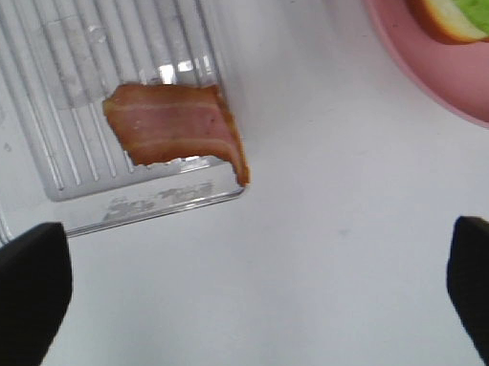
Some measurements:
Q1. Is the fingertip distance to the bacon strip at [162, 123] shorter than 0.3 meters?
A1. yes

